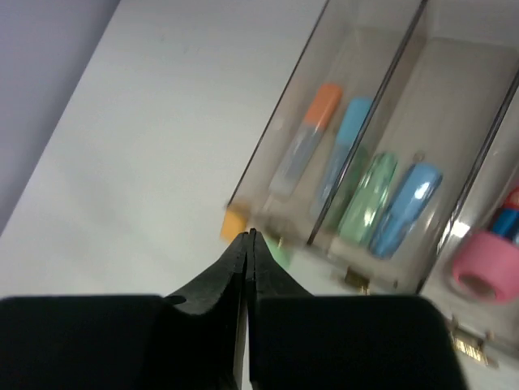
> I'd like the distance from the camera to the orange cap at pixel x=327, y=99. Tell me briefly.
Looks like 29.8 cm.
> Determine whether the gripper is lined up with the orange cap at pixel x=327, y=99 to a tolerance of 3.6 cm.
no
